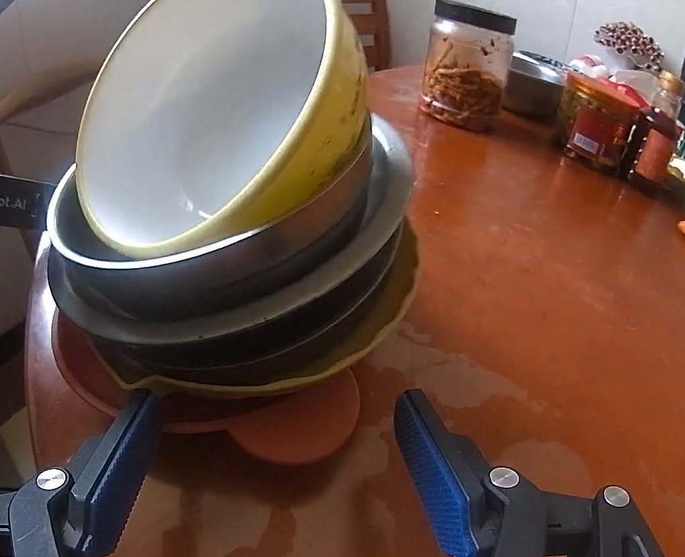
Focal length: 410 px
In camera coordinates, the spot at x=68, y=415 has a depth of 5.4 inches.
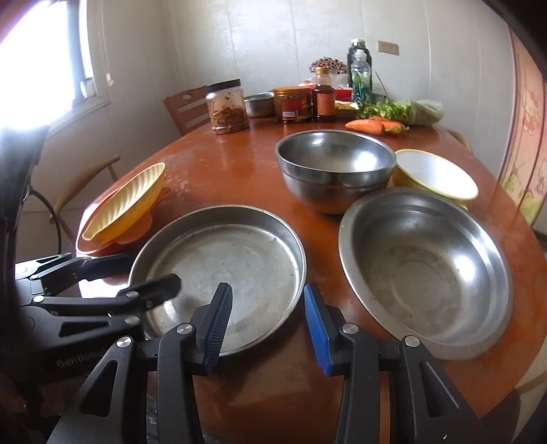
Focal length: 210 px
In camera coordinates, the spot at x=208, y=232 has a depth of 7.5 inches.
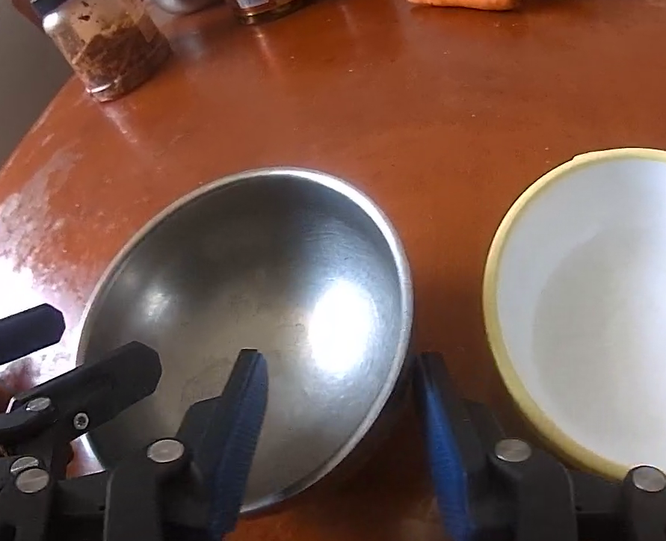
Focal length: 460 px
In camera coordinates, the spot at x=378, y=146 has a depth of 9.7 inches.
